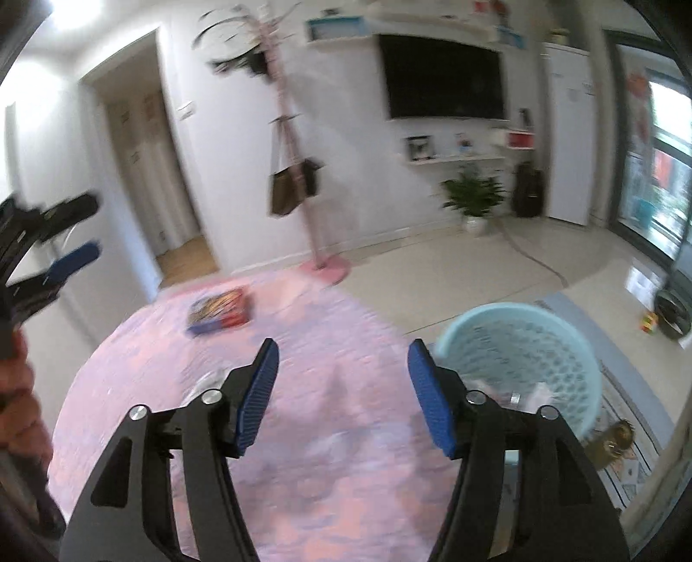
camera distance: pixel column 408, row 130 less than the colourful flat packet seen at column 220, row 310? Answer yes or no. No.
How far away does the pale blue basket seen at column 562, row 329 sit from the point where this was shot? Approximately 1 ft.
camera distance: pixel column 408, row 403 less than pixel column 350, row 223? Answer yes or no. Yes.
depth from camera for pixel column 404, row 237 Approximately 6 ft.
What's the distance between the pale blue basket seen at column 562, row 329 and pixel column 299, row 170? Approximately 4 ft.
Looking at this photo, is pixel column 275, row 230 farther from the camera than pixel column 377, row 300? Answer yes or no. Yes.
